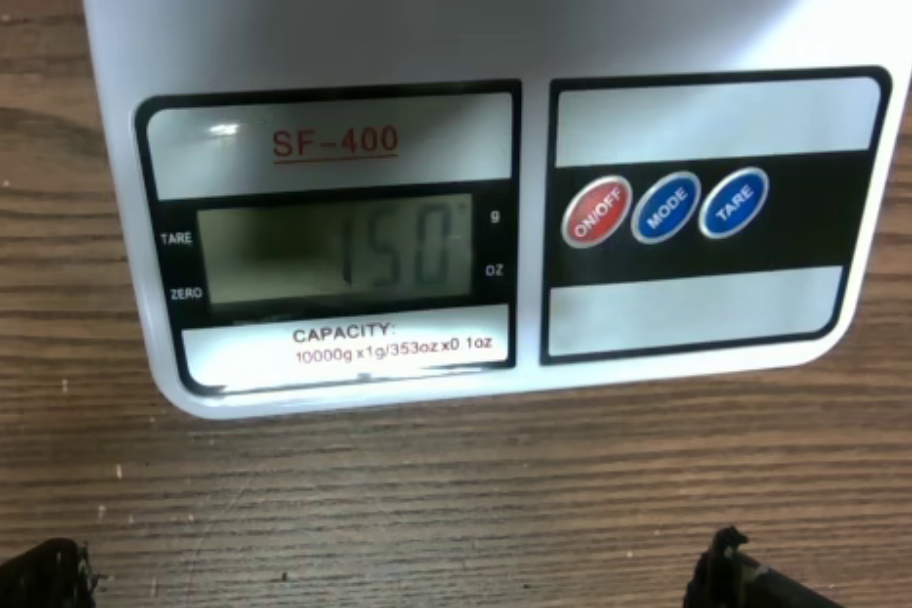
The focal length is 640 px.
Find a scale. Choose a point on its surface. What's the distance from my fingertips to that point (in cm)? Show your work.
Where the fingertips would meet: pixel (394, 578), depth ~ 9.5 cm
Scale: pixel (518, 216), depth ~ 12.4 cm
Forward = object depth - fingertip depth = 12.4 - 9.5 = 2.9 cm
Right of the fingertips ~ 2.4 cm
Down from the fingertips ~ -6.1 cm
Distance = sqrt(forward**2 + right**2 + down**2) = sqrt(2.9**2 + 2.4**2 + (-6.1)**2) = 7.2 cm
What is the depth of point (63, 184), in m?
0.13
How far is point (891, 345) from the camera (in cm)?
16.1
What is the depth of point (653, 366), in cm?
13.9
